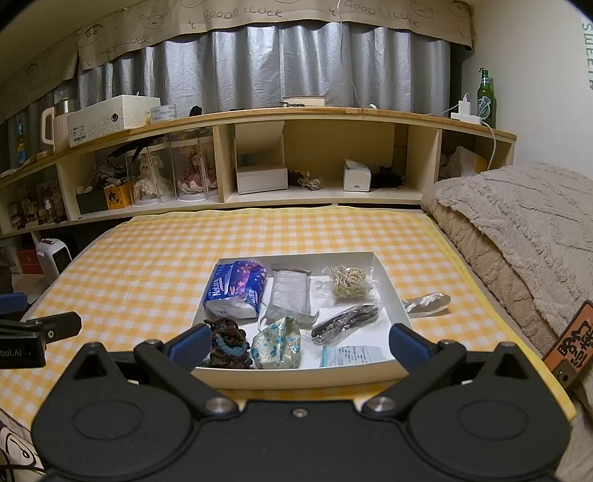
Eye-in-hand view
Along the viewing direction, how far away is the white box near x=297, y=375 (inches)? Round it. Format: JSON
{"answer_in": 12}
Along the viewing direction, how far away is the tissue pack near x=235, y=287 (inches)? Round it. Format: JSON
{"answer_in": 19}
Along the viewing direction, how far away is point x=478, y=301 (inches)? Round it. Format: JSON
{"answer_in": 19}
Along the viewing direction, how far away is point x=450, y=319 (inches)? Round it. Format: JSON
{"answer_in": 17}
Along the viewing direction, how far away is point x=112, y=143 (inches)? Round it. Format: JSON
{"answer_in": 28}
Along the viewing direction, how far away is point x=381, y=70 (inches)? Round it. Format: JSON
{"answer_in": 35}
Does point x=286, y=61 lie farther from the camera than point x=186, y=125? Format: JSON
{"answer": true}
